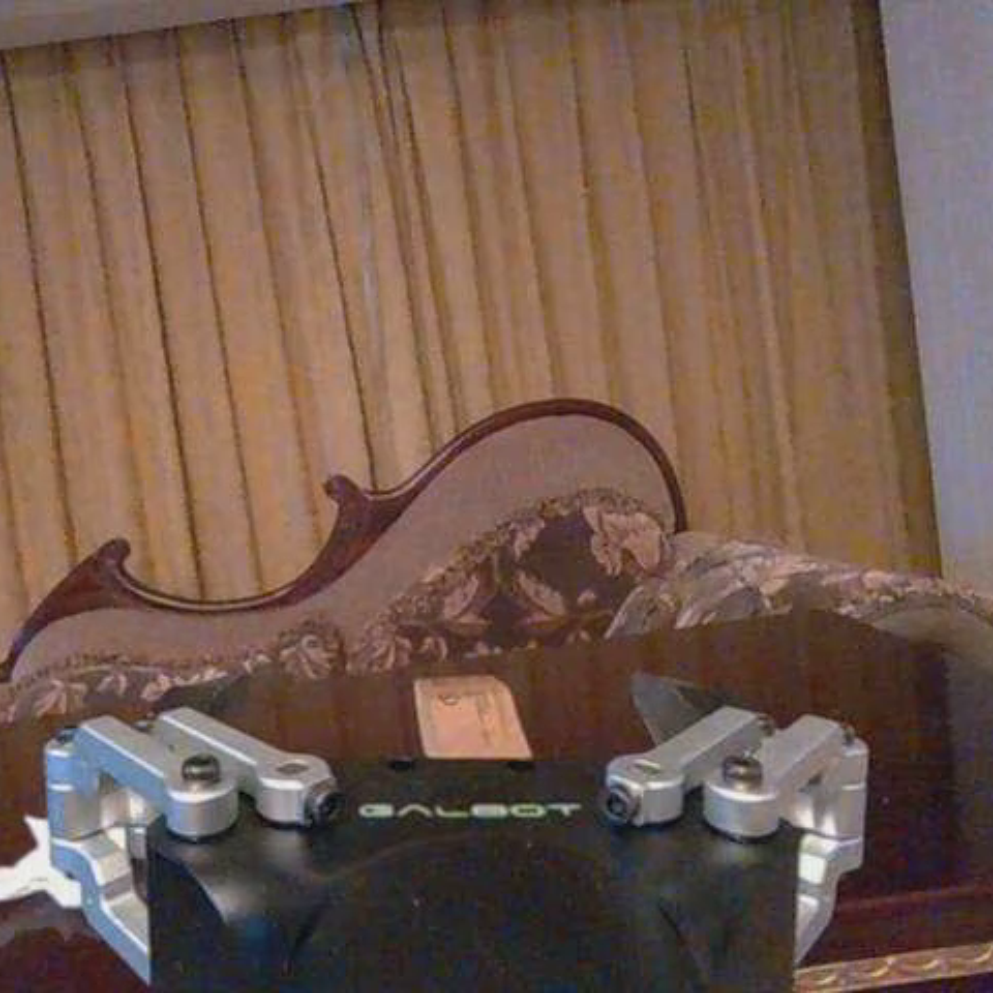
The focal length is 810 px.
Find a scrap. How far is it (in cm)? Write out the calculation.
Position in the image: (472, 725)
Opposite edges: (416, 717), (520, 717)
Apparent size = 520 - 416 = 104 px
Real size ≈ 6.6 cm
Distance = focal length * real size / apparent size = 810 * 6.6 / 104 = 51.4 cm
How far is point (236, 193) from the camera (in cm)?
239.8
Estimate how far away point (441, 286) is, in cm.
243.8
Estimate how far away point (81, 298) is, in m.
2.404
